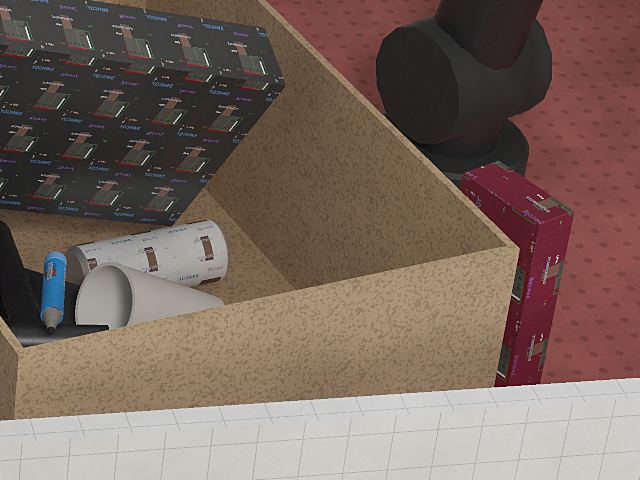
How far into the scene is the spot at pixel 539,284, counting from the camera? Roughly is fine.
214 cm.
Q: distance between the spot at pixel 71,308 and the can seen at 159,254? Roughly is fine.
10 cm.
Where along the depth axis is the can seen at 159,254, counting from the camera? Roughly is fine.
223 cm.
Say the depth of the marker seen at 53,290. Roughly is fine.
202 cm.
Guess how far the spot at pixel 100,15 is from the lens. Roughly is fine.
209 cm.
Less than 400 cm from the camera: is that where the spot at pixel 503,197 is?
Yes.
